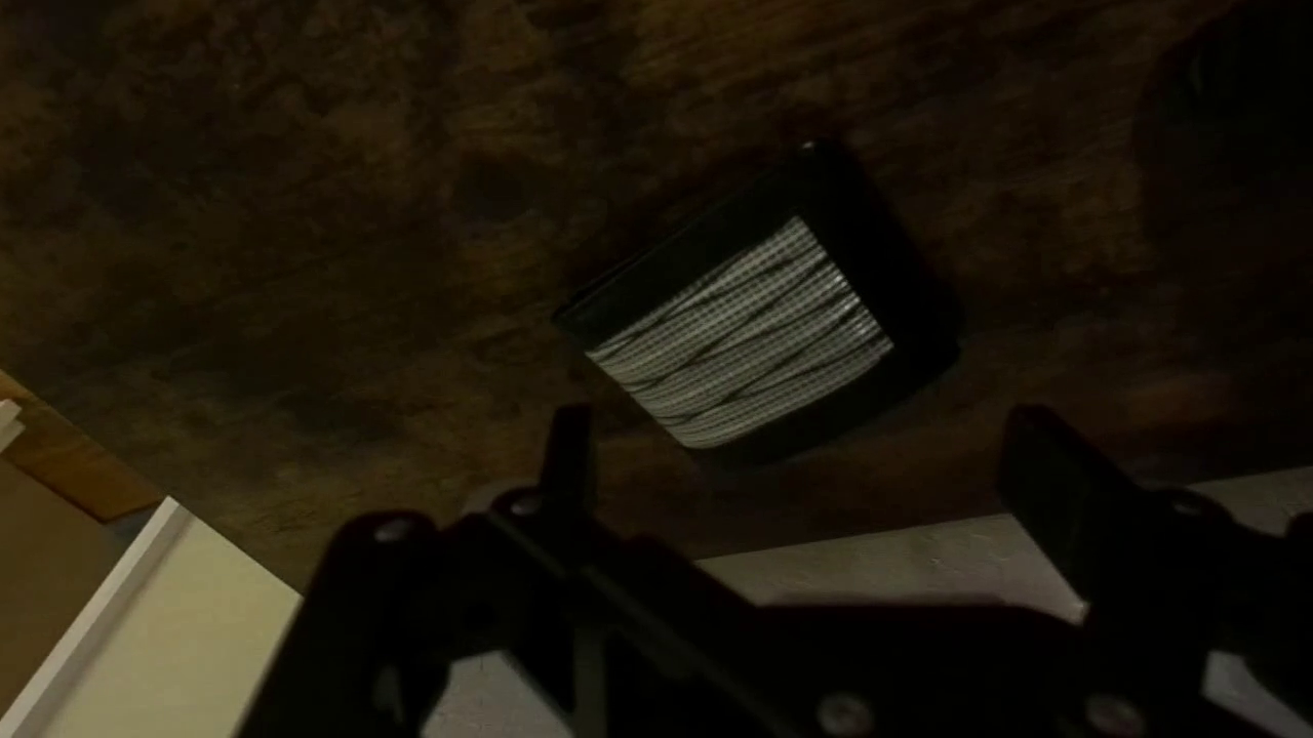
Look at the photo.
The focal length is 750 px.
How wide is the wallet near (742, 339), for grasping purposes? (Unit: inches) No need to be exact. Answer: 4 in
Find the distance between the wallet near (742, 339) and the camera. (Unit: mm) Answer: 248 mm
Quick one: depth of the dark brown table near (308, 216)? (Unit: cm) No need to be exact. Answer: 27 cm
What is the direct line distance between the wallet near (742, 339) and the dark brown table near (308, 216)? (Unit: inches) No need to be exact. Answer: 6 in
